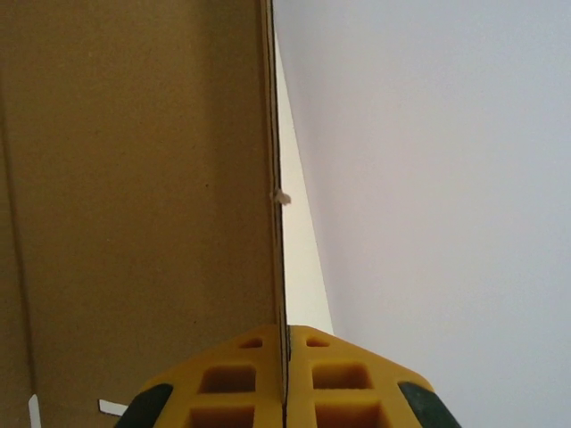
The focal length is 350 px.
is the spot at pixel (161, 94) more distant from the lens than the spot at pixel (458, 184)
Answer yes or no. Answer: no
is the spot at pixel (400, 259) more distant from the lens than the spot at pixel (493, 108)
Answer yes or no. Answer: yes
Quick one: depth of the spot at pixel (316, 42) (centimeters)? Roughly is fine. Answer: approx. 43cm
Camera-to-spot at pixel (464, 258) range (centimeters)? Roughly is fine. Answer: approx. 42cm
